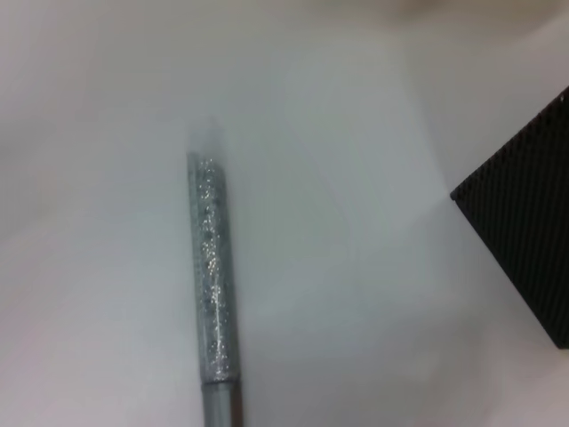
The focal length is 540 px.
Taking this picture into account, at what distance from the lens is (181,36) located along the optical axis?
0.764ft

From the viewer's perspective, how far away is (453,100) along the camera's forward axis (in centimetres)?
23.1

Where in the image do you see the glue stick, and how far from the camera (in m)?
[213,284], 0.194 m

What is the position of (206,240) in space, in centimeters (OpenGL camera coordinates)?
(-3.1, -0.9, -19.8)

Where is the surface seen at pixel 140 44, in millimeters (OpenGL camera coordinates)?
(-64, 72, -230)

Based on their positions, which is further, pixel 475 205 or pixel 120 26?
pixel 120 26

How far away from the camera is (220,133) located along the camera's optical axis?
0.221 metres

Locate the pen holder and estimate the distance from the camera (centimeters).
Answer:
(524, 241), 18.5 centimeters

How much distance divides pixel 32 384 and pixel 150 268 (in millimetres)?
56

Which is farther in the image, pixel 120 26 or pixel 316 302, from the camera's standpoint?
pixel 120 26

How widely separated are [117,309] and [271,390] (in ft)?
0.209

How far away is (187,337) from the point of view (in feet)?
0.647

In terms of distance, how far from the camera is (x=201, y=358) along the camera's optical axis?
0.190 metres

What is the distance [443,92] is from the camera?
232 mm

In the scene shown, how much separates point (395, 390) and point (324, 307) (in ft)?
0.128

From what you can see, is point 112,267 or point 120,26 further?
point 120,26

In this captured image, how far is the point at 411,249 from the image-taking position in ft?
0.692

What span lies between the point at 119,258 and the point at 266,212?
0.191 feet

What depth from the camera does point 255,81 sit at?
9.01 inches
